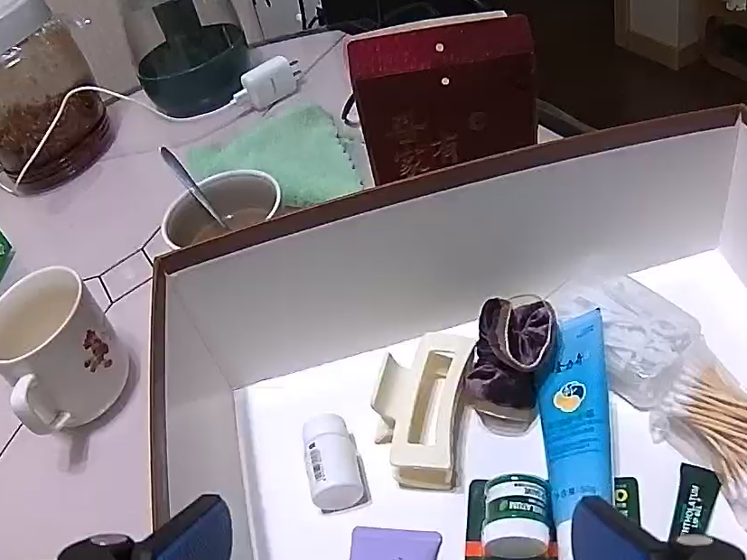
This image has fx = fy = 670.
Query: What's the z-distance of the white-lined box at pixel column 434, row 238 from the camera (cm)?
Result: Around 36.2cm
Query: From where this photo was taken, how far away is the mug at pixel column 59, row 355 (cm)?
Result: Around 37.2cm
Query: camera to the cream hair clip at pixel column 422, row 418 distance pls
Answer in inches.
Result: Around 14.1in
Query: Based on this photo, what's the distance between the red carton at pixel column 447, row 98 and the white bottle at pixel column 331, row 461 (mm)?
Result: Around 213mm
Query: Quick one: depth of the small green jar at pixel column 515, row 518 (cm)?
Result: Around 30.2cm
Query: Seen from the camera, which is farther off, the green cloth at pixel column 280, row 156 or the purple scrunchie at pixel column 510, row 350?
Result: The green cloth
